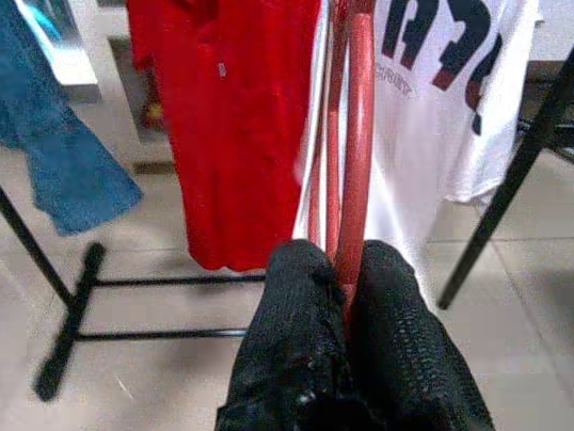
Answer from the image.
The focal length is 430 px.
Operator: Quick one: depth of the surface at (250, 209) in cm?
Robot: 66.5
Operator: which one closer to camera, the surface at (26, 427) or the surface at (388, 25)?
Robot: surface at (388, 25)
Operator: From the camera's point of view, is the surface at (155, 43) or the surface at (244, 210) farther away?
Robot: surface at (244, 210)
